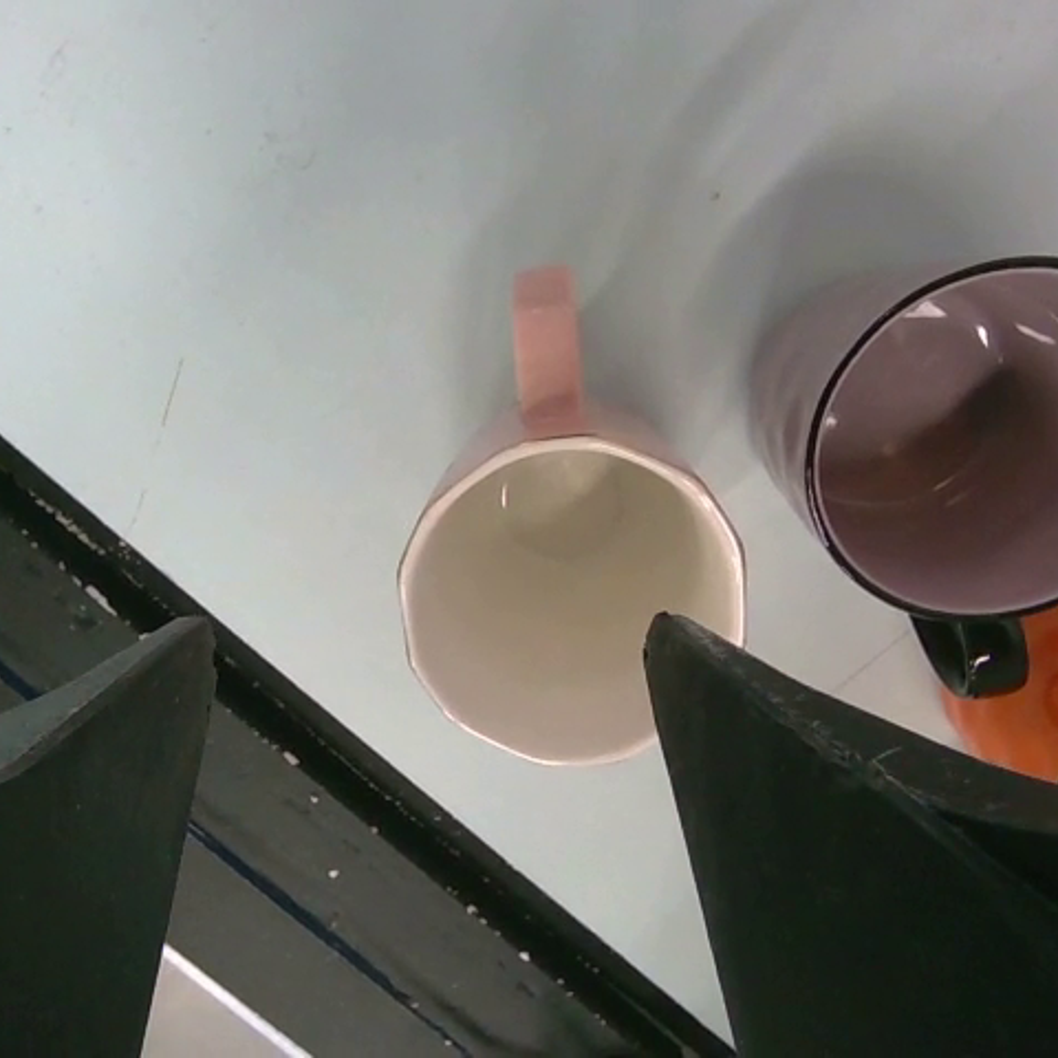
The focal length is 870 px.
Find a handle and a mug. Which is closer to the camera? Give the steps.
Handle: at (977, 655), depth ≈ 23.1 cm
Mug: at (565, 530), depth ≈ 31.1 cm
Depths: 23.1 < 31.1
Closer: handle
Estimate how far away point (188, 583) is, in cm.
34.1
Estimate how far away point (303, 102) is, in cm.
28.0
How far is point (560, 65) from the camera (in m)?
0.267
